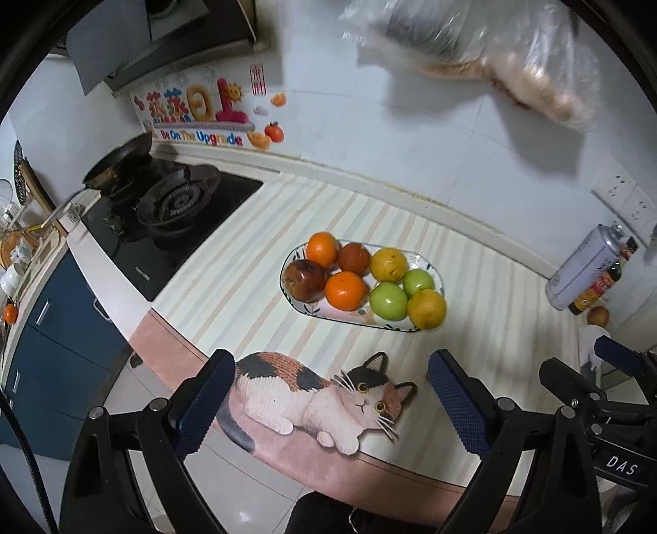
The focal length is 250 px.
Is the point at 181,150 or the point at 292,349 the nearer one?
the point at 292,349

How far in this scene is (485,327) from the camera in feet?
1.286

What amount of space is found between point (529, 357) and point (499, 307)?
121mm

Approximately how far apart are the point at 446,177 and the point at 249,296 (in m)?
0.445

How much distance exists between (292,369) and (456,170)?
1.531 feet

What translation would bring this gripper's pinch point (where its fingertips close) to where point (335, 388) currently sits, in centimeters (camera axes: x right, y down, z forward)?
(0.7, 12.6, 21.6)

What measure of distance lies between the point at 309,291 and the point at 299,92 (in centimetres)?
42.3

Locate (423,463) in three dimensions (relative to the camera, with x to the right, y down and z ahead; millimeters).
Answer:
(135, 267, 276)

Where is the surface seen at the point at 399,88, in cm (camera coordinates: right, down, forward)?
(12.2, -33.7, 34.0)

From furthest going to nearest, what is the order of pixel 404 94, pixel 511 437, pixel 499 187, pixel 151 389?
pixel 151 389, pixel 499 187, pixel 404 94, pixel 511 437

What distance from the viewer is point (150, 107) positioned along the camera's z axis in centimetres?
61.9

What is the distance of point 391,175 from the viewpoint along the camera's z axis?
0.508m

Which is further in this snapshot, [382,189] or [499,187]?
[382,189]

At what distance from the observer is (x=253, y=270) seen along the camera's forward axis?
460 millimetres

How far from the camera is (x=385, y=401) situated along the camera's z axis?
0.334 metres

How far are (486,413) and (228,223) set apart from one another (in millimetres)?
571

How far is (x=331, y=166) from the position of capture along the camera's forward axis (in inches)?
22.20

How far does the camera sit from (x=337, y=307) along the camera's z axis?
0.382 m

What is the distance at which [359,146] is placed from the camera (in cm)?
48.4

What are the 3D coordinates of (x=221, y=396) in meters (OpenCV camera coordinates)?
(-0.047, 0.050, 0.092)

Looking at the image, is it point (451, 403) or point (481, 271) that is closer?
point (451, 403)

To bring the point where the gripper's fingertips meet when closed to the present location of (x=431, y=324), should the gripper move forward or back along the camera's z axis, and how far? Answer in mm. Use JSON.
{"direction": "forward", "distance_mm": 204}

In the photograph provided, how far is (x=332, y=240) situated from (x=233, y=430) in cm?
34.1

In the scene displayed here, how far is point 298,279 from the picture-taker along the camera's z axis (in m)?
0.373

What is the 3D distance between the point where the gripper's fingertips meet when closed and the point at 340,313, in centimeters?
27.1

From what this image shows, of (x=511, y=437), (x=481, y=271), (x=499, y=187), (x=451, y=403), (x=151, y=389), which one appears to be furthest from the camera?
(x=151, y=389)

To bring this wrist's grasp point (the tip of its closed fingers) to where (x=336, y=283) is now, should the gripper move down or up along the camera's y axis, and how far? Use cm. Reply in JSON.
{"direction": "up", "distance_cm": 2.8}
